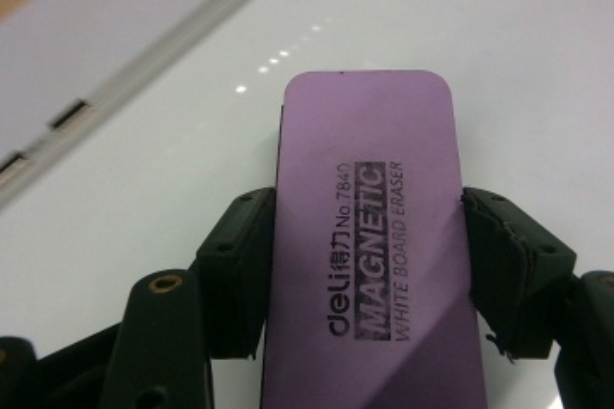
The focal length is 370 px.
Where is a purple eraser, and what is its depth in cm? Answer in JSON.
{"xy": [374, 346], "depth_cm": 7.8}
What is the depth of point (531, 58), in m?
0.144
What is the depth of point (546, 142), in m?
0.130
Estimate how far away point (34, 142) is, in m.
0.161
